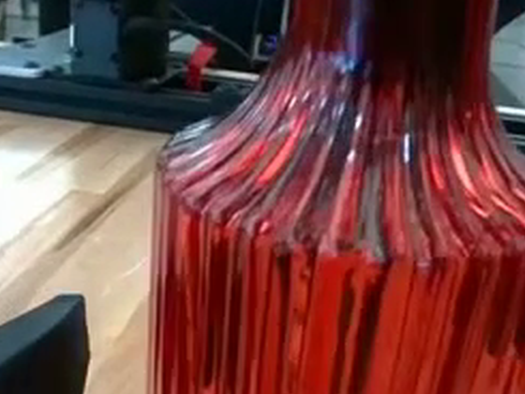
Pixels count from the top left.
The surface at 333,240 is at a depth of 0.073 m.
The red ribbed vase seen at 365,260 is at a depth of 0.072 m.
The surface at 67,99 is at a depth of 0.394 m.
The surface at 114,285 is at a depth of 0.230 m.
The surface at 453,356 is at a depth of 0.077 m.
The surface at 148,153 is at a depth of 0.354 m.
